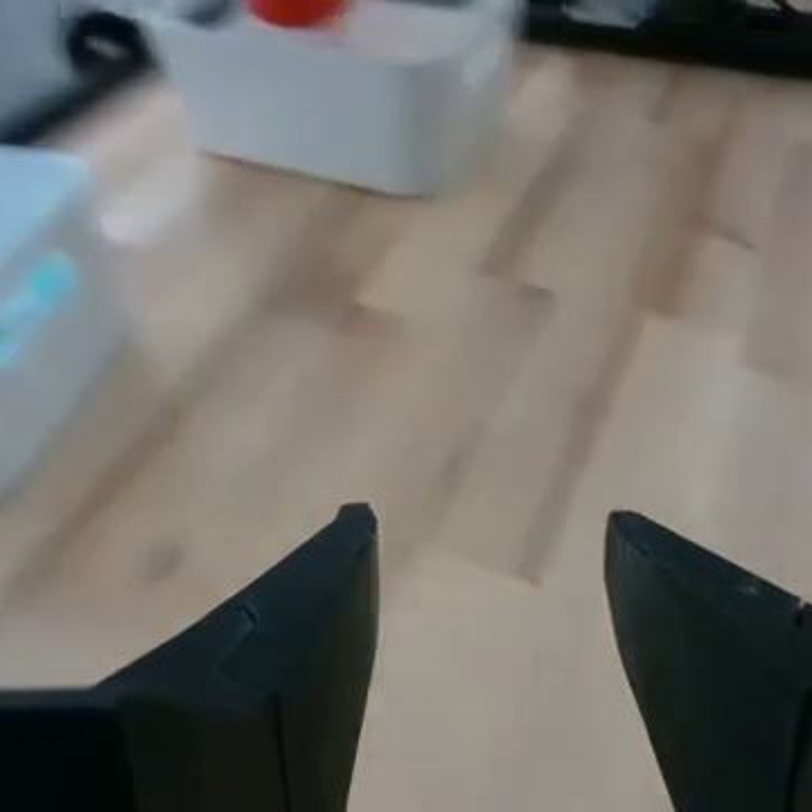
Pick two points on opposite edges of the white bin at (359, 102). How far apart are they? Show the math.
Actual size ≈ 19.3 cm
Edge pixels: (181, 98), (504, 98)
Apparent size = 504 − 181 = 323 px
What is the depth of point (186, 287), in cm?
37.5
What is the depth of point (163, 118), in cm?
49.7
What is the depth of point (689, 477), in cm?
28.3
